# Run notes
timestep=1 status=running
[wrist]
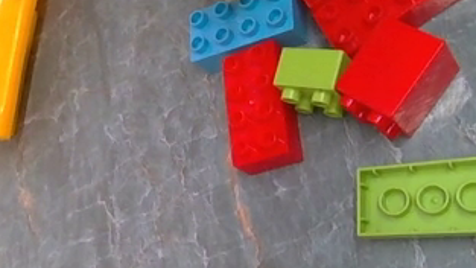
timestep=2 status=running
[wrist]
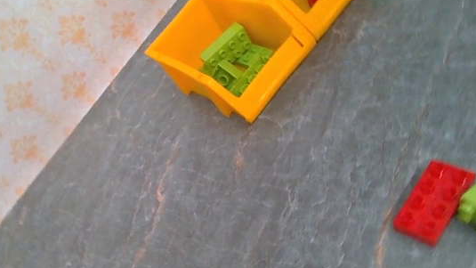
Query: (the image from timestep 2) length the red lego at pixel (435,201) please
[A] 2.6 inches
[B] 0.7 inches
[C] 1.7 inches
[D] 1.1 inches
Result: A
